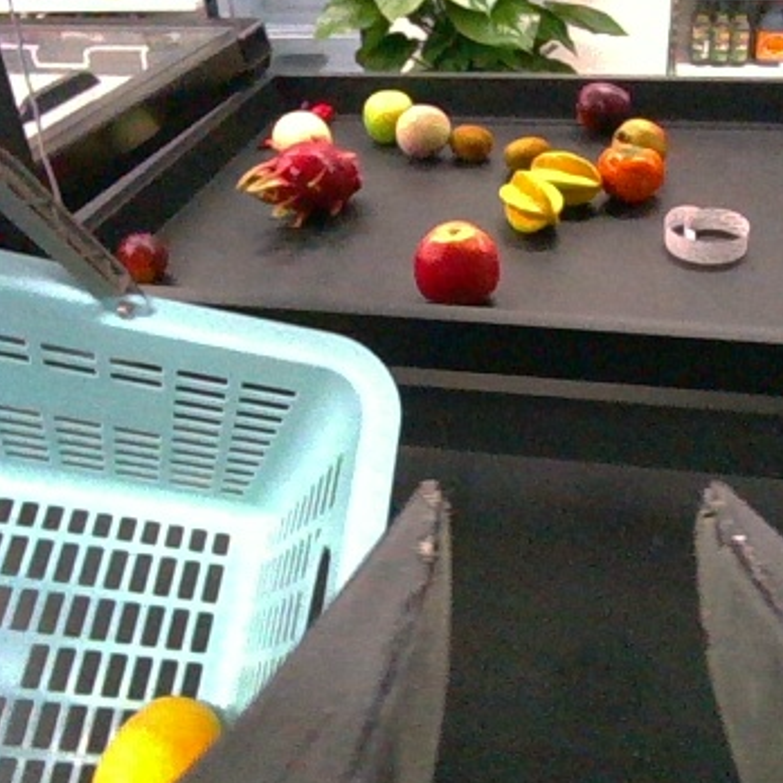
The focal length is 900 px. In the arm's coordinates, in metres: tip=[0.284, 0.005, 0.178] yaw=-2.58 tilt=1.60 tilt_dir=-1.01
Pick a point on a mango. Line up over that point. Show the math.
Mango: pixel (154, 757)
Going straight down, the gripper lands: below the image
Gap right in the image ≈ -0.181 m
Gap up in the image ≈ 0.195 m
Image right, in the arm's axes = (cos(yaw), sin(yaw)) = (cos(-2.58), sin(-2.58)) = (-0.846, -0.533)
Image up, in the arm's axes = (-sin(yaw), cos(yaw)) = (0.533, -0.846)
Move = gap right * image right + gap up * image up = -0.181 * (-0.846, -0.533) + 0.195 * (0.533, -0.846) = (0.257, -0.068) m
Goal = tip + move = (0.284, 0.005) + (0.257, -0.068) = (0.541, -0.063) m
Length of the move = sqrt(0.257^2 + (-0.068)^2) = 0.266 m
Lined up before moving (within 0.02 m)? 0.266 >= 0.02, so no
